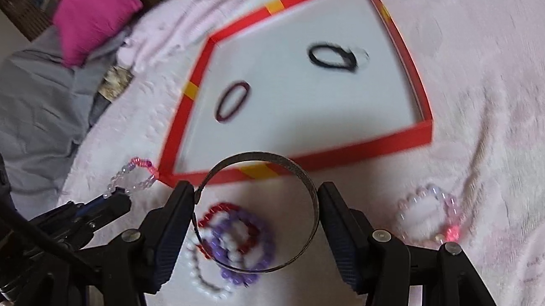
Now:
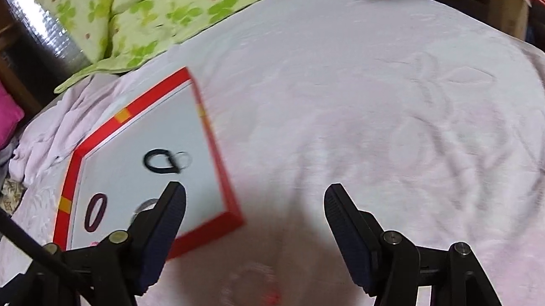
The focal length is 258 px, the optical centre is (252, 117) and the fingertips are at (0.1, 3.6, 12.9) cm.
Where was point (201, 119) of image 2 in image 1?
[380, 20]
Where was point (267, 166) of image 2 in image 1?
[454, 87]
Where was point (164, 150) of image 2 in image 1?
[332, 46]
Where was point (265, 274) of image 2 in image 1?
[450, 203]
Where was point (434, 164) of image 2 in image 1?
out of view
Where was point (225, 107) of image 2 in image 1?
[405, 17]
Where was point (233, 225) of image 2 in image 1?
[423, 140]
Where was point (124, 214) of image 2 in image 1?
[272, 107]
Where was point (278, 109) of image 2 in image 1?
[462, 34]
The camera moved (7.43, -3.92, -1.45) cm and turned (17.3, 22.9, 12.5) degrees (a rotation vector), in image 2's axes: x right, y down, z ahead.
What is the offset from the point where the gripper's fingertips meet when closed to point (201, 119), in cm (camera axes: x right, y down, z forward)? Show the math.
Match in image 1: (380, 20)
Lens distortion: too large to triangulate
Depth ≈ 31.5 cm
Right of the camera ≈ -6.4 cm
Down from the camera ≈ 0.1 cm
Offset = (right, down, depth) − fingertips = (-6.4, 0.1, 31.5) − (0.1, 3.6, 12.9) = (-6.5, -3.5, 18.6) cm
Between the fingers? no
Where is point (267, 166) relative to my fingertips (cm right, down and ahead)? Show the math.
Match in image 1: (454, 87)
Lens distortion: too large to triangulate
Depth ≈ 23.5 cm
Right of the camera = (x − centre x) × depth ÷ focal length = (267 − 252) × 23.5 ÷ 258 = 1.4 cm
Down from the camera = (y − centre y) × depth ÷ focal length = (166 − 117) × 23.5 ÷ 258 = 4.5 cm
Offset = (right, down, depth) − fingertips = (1.4, 4.5, 23.5) − (0.1, 3.6, 12.9) = (1.3, 0.9, 10.6) cm
Between the fingers? no
